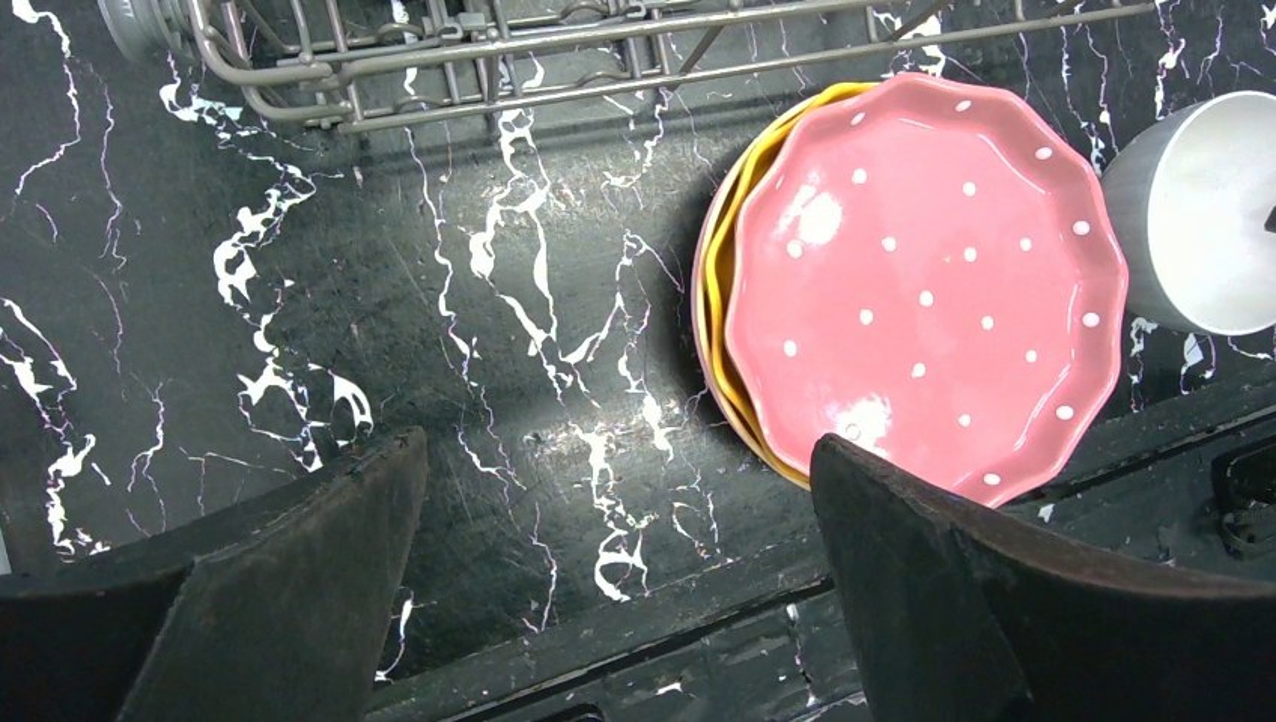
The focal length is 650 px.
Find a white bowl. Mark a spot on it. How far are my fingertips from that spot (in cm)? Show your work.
Where the fingertips would meet: at (615, 444), depth ≈ 14.9 cm
White bowl: at (1189, 179), depth ≈ 30.6 cm
Forward = object depth - fingertip depth = 30.6 - 14.9 = 15.7 cm
Right of the fingertips ≈ 27.1 cm
Down from the fingertips ≈ -10.7 cm
Distance = √(forward² + right² + down²) = √(15.7² + 27.1² + (-10.7)²) = 33.1 cm
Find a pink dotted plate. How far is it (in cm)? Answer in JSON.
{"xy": [927, 294], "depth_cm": 29.7}
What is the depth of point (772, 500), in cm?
34.4
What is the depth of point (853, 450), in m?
0.128
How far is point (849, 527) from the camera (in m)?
0.124
